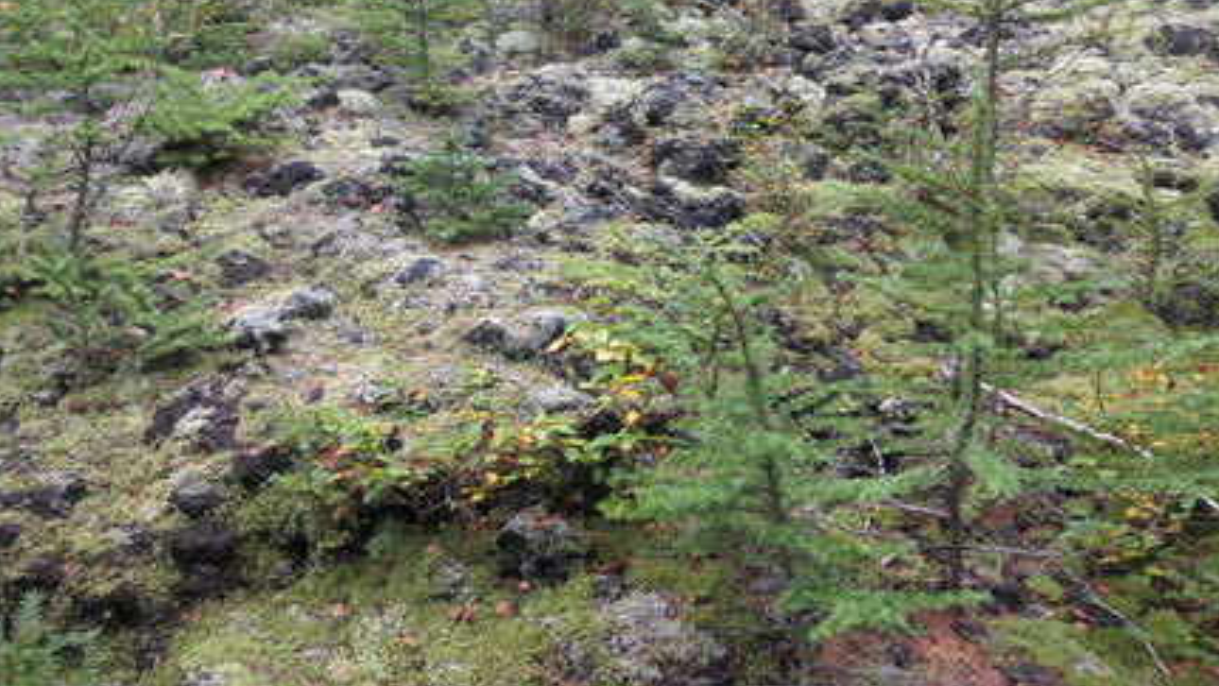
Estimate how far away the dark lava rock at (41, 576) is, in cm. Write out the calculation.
Edges: (15, 579), (65, 579)
True size ~ 26.7 cm
Apparent size = 65 - 15 = 50 px
Focal length ~ 680 px
Distance from the camera = focal length * true size / apparent size = 680 * 26.7 / 50 = 363.1 cm
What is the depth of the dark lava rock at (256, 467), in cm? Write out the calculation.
Edges: (231, 464), (288, 464)
True size ~ 34.0 cm
Apparent size = 288 - 231 = 57 px
Distance from the camera = focal length * true size / apparent size = 680 * 34.0 / 57 = 405.6 cm
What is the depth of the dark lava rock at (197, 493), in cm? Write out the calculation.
Edges: (169, 495), (219, 495)
True size ~ 28.9 cm
Apparent size = 219 - 169 = 50 px
Distance from the camera = focal length * true size / apparent size = 680 * 28.9 / 50 = 393.0 cm
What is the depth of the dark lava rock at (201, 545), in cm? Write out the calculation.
Edges: (165, 542), (237, 543)
True size ~ 39.8 cm
Apparent size = sqrt((237 - 165)**2 + (543 - 542)**2) = 72 px
Distance from the camera = focal length * true size / apparent size = 680 * 39.8 / 72 = 375.9 cm
